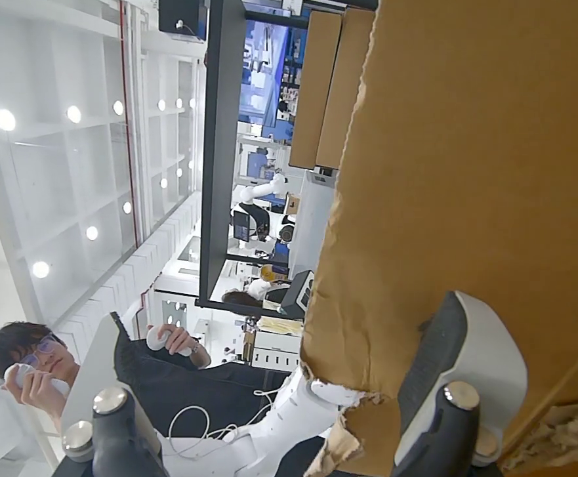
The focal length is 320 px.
**Question:** What depth does the camera see the spot at 485,432 at? Report lengths in centimetres.
**Answer:** 6.9

**Question:** i need the depth for the spot at 117,455
Report lengths in centimetres.
**Answer:** 6.0

**Question:** Estimate how far from the lens the spot at 440,399 is. Report lengths in centimetres.
**Answer:** 6.7

**Question:** For this image, is the spot at 427,458 less than 10 centimetres away from the camera? (Y/N)
**Answer:** Y

**Question:** Is the spot at 412,397 or the spot at 419,455 the nearer one?
**Answer:** spot at 419,455

**Question:** How far are the spot at 117,455 and the spot at 427,458 from each other? Report lengths in centimetres.
**Answer:** 6.3

**Question:** What is the Euclidean distance between the spot at 419,455 and the spot at 412,397? Report lengths in centimetres.
**Answer:** 2.5

